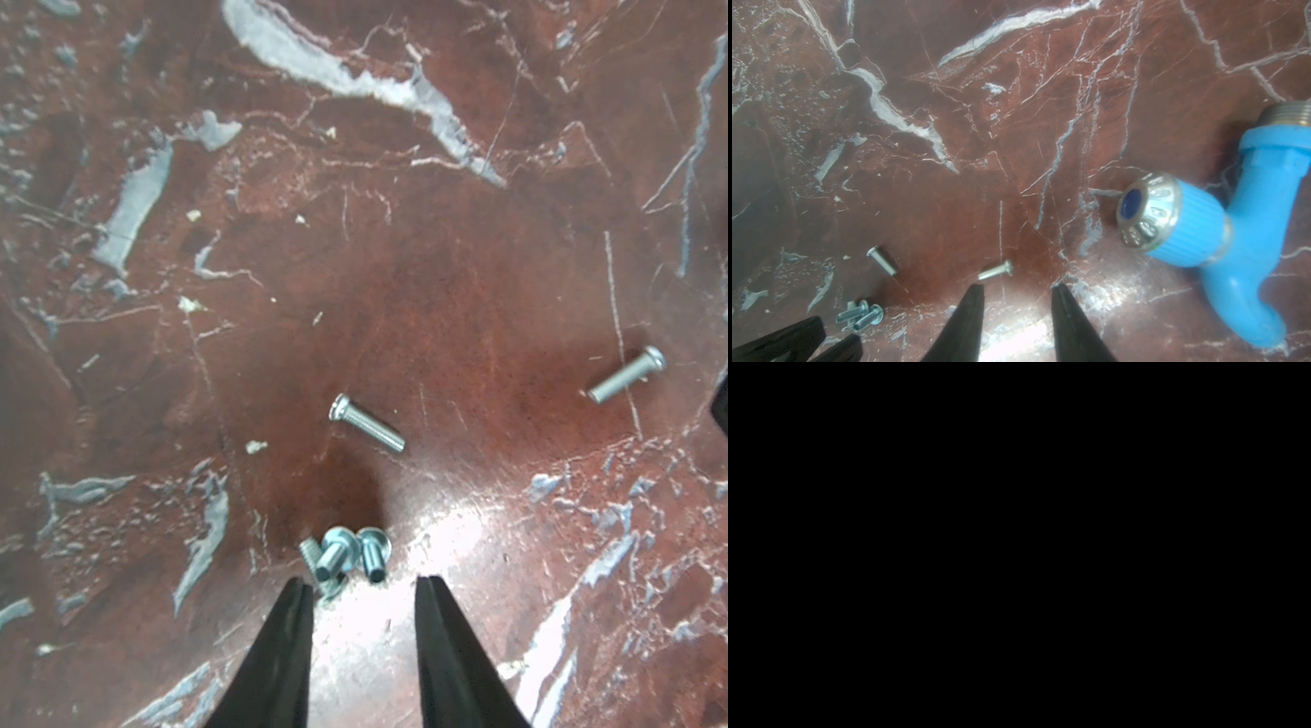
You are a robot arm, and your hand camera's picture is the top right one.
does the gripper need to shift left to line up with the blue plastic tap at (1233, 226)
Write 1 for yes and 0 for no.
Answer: 0
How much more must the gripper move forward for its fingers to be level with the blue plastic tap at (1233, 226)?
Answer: 0.011 meters
